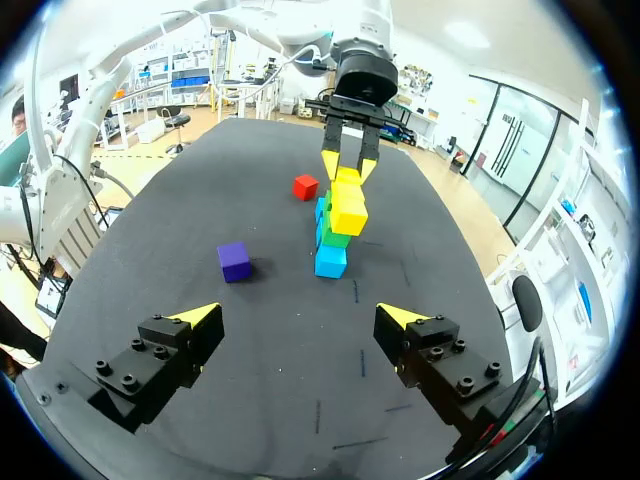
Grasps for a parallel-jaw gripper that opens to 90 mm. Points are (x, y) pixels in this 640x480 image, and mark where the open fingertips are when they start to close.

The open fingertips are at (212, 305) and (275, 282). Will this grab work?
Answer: No

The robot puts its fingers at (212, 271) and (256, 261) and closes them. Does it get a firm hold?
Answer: Yes

